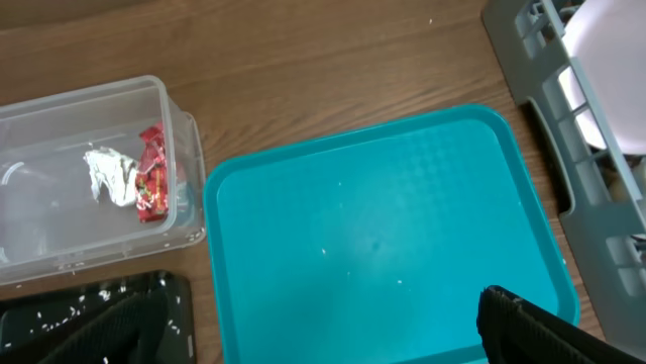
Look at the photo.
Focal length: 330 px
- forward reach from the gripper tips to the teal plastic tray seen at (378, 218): 28.5 cm
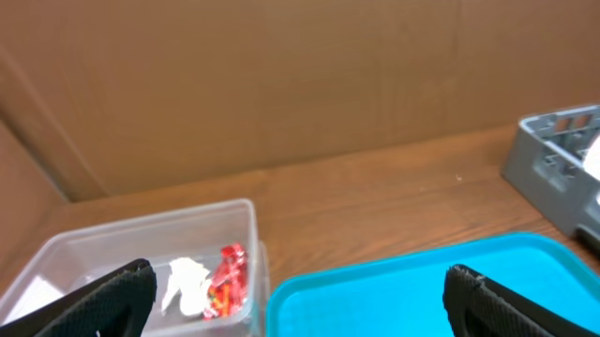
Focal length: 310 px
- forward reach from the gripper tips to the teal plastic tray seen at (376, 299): 21.5 cm
